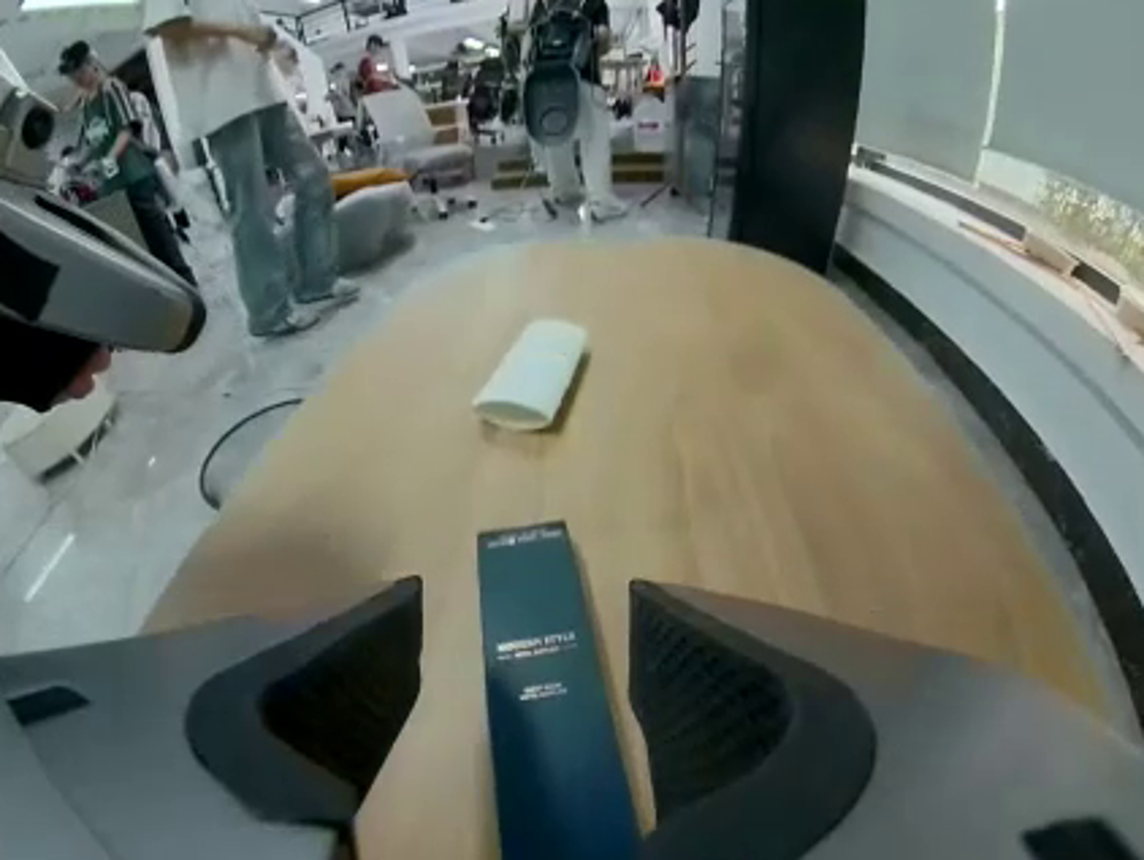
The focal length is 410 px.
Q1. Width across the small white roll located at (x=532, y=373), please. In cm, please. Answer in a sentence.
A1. Side to side, the width of the small white roll located at (x=532, y=373) is about 5.3 cm.

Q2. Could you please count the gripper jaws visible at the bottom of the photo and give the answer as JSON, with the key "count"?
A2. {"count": 2}

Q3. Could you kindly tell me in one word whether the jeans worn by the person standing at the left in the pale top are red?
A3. Blue

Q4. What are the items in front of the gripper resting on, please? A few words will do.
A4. A light wooden tabletop

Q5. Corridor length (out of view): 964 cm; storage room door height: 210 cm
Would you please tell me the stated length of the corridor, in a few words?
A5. 964 cm

